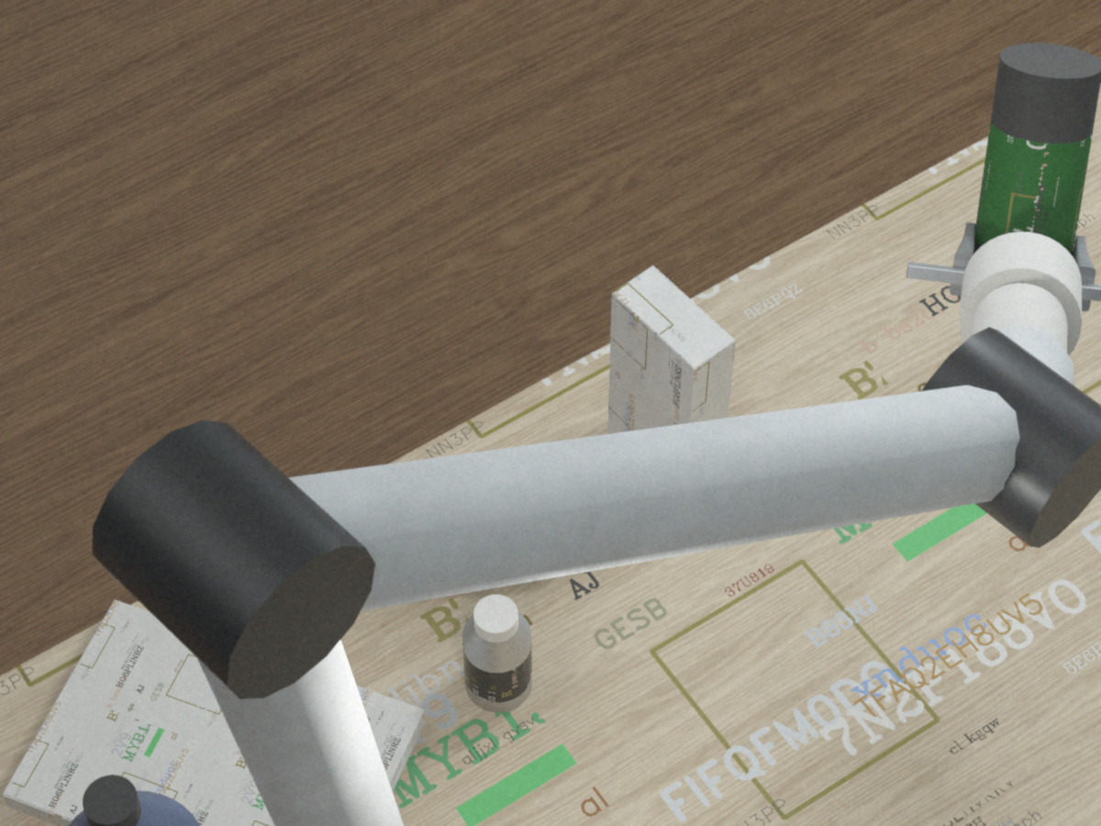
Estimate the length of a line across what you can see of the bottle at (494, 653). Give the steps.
Actual size ≈ 4.6 cm
Edges: (463, 653), (531, 653)
Size in the image = 531 - 463 = 68 px
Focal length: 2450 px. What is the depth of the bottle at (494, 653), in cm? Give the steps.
Distance = focal length · actual size / size in the image = 2450 · 4.6 / 68 = 165.7 cm
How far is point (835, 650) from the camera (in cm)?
174.8
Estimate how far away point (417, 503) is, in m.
1.024
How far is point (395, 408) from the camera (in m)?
2.883
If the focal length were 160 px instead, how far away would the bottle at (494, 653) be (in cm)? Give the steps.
Distance = focal length · actual size / size in the image = 160 · 4.6 / 68 = 10.8 cm
